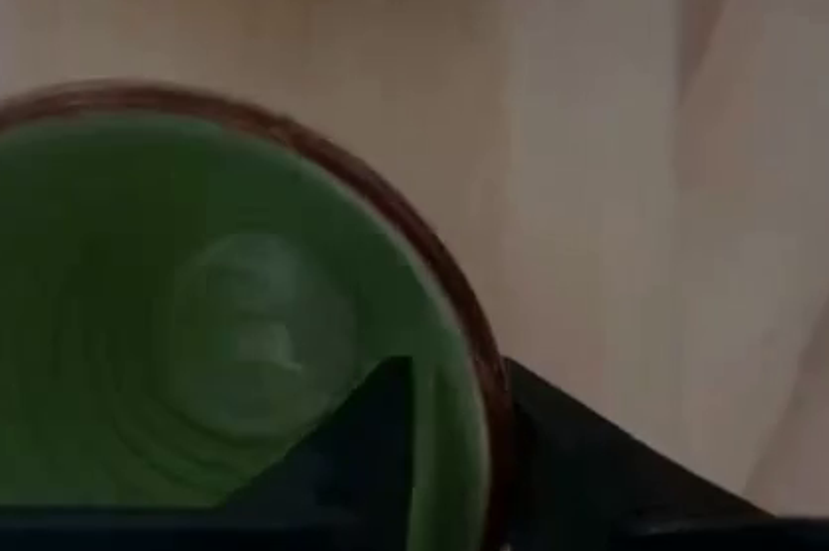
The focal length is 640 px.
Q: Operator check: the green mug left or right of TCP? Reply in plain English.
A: Left for the green mug.
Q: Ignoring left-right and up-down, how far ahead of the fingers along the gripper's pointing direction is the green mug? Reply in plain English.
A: 3.2 centimeters from the fingertips.
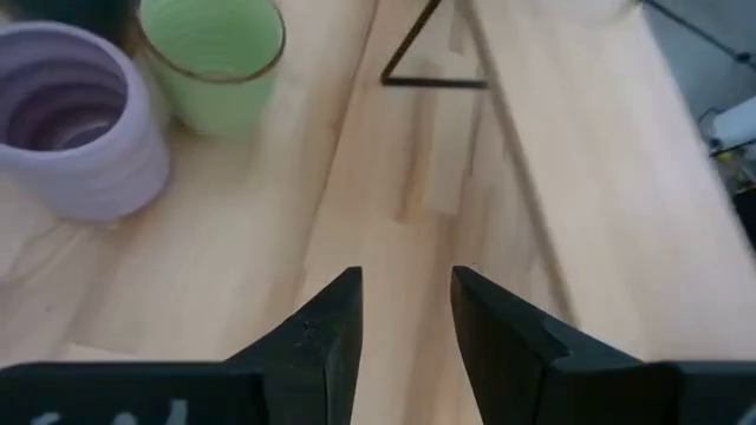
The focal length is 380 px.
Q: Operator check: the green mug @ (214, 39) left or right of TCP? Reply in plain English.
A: Left for the green mug @ (214, 39).
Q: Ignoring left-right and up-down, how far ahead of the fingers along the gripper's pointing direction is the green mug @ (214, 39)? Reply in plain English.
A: 20.5 centimeters from the fingertips.
